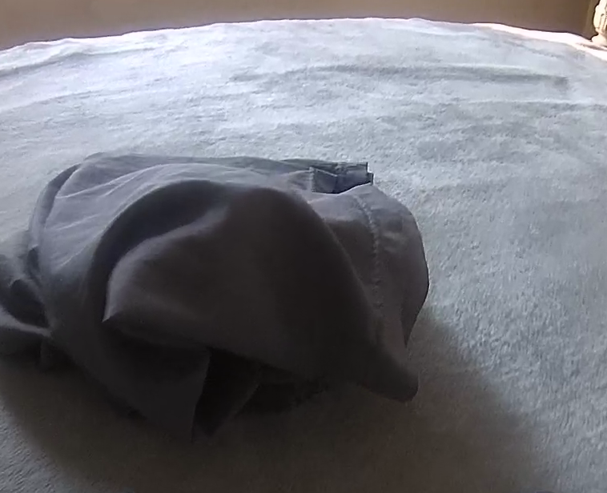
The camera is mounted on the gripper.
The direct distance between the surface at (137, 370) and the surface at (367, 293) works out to 4 inches.
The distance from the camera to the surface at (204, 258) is 8 inches.
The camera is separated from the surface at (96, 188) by 13 inches.
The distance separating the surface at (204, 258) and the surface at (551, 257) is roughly 11 inches.
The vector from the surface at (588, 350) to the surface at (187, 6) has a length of 52 inches.
